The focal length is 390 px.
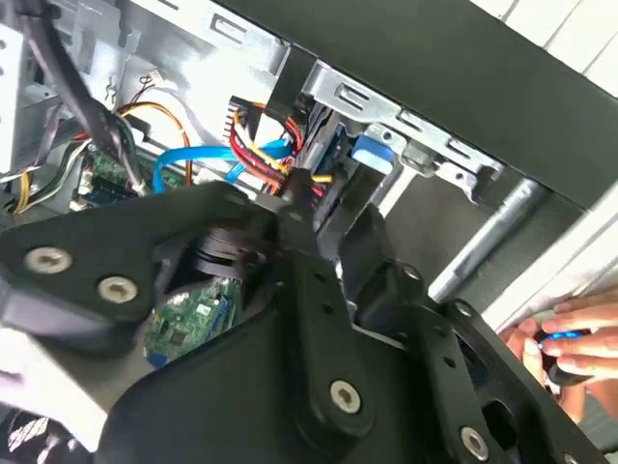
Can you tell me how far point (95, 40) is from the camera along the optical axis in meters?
0.228

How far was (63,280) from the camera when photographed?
0.062 meters

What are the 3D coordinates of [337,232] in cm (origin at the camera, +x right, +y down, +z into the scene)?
(1.4, 0.1, 18.2)

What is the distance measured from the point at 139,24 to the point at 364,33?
16.6 cm

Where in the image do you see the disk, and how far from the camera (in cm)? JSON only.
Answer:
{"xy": [377, 154], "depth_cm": 15.3}

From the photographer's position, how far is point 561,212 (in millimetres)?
150

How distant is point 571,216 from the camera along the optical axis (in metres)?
0.150

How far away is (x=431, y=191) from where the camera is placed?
0.262 meters

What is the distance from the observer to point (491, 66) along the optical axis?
0.125 meters

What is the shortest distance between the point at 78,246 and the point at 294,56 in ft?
0.307

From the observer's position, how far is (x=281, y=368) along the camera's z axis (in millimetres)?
70

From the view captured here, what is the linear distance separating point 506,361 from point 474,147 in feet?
0.259

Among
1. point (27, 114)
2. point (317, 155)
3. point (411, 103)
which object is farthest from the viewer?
point (27, 114)

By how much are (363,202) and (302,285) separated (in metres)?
0.098

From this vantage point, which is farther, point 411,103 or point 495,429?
point 411,103

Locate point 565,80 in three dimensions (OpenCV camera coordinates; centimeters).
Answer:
(8.6, -5.0, 12.6)

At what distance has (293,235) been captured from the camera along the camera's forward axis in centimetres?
11.0

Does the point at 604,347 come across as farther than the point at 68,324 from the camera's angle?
Yes
